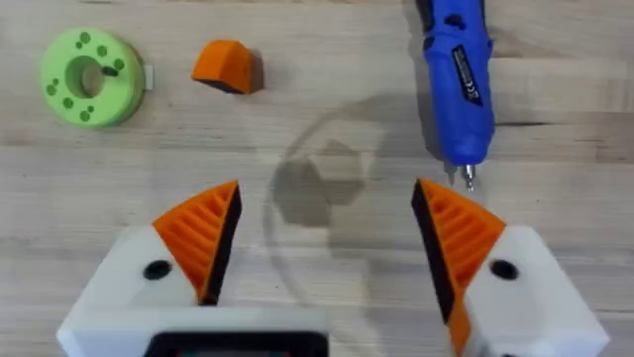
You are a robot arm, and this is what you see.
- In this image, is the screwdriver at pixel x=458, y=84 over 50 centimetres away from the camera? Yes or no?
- no
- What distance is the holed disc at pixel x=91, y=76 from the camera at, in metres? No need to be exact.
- It's 0.34 metres away.
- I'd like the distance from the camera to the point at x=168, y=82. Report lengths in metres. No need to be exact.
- 0.34 metres.
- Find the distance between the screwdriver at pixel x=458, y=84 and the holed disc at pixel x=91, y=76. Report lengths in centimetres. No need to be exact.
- Looks like 33 centimetres.
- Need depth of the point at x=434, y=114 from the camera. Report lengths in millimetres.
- It's roughly 307 millimetres from the lens.
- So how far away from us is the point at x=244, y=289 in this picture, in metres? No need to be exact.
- The depth is 0.36 metres.
